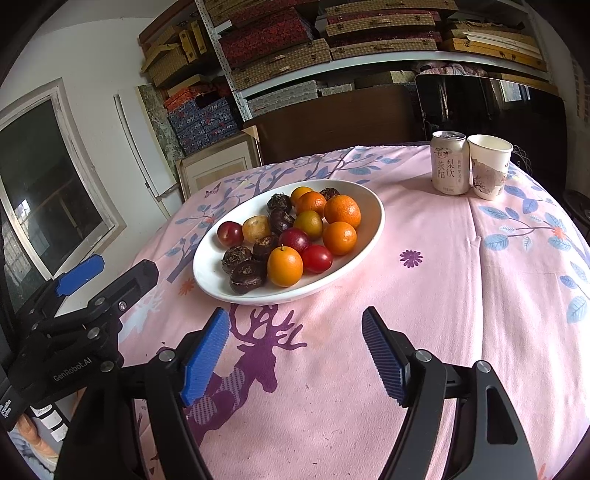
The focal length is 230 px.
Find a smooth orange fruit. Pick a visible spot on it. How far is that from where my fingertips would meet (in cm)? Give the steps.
Where the fingertips would meet: at (298, 314), depth ≈ 12.9 cm
Smooth orange fruit: at (285, 266), depth ≈ 21.4 cm
Ahead = object depth − fingertip depth = 21.4 − 12.9 = 8.5 cm
Right of the fingertips ≈ -1.2 cm
Down from the fingertips ≈ -2.3 cm
Distance = √(ahead² + right² + down²) = √(8.5² + (-1.2)² + (-2.3)²) = 8.9 cm
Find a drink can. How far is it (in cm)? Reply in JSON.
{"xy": [449, 163], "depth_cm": 25.0}
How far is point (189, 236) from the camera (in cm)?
43.8
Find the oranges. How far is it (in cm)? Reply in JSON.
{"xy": [341, 211], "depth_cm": 25.3}
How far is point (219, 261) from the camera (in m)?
0.312
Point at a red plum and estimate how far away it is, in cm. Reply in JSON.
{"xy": [229, 233], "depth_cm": 31.1}
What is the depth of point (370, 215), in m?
0.267
